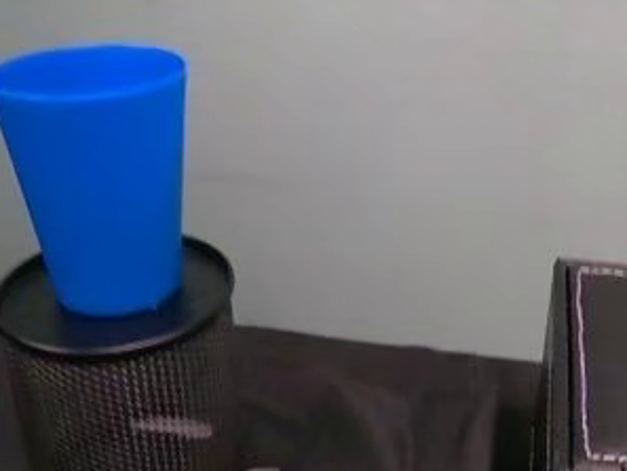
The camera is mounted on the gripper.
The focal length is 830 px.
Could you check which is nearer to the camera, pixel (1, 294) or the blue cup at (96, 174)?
blue cup at (96, 174)
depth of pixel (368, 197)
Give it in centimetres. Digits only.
73.7
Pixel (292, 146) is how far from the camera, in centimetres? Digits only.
73.0
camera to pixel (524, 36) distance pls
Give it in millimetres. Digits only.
641
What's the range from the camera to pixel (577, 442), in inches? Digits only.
9.1
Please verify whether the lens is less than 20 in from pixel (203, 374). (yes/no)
Yes
